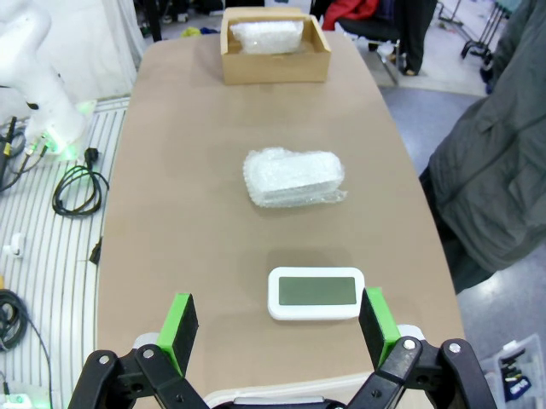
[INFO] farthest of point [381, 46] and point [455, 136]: point [381, 46]
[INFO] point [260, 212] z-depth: 52.3 centimeters
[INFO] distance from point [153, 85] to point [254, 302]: 56.2 centimeters
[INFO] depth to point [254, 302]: 45.1 centimeters
